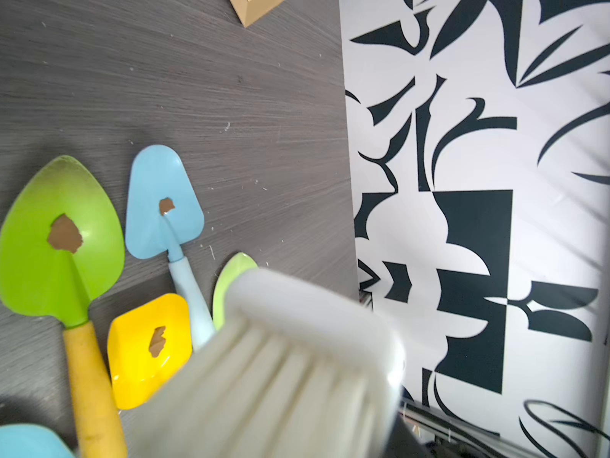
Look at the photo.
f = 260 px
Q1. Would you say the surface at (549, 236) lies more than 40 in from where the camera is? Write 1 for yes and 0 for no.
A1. 0

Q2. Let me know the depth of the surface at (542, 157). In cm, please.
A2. approx. 44.6 cm

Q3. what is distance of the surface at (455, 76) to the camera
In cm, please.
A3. approx. 47.8 cm

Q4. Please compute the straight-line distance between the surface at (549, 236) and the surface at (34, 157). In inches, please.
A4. approx. 27.1 in

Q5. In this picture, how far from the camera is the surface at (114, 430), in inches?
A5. approx. 7.2 in

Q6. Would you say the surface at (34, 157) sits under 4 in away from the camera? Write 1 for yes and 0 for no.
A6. 0

